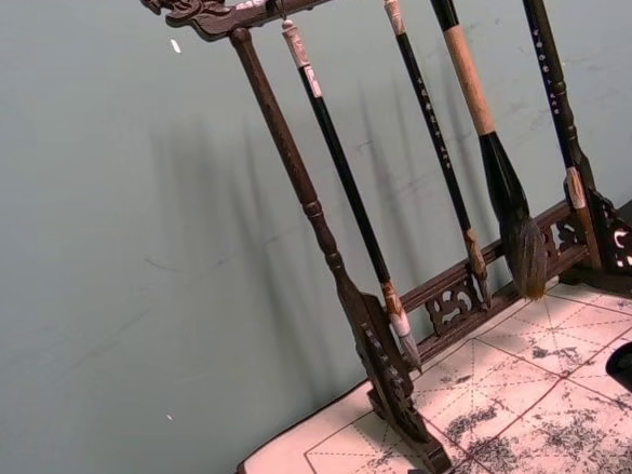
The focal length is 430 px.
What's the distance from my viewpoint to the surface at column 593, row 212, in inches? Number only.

13.2

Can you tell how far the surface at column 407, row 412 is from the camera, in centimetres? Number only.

27.2

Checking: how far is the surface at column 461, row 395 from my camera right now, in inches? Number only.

12.3

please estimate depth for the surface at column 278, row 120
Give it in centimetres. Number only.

24.8

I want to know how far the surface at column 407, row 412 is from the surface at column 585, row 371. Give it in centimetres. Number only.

13.0

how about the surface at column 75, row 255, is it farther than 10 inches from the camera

yes

